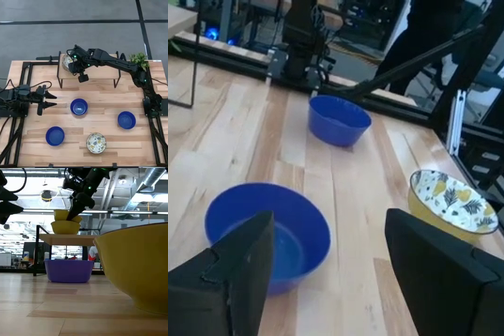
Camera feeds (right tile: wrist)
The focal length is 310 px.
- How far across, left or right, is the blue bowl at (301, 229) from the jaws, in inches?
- Left 0.6 in.
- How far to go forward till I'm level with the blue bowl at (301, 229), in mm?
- ~197 mm.
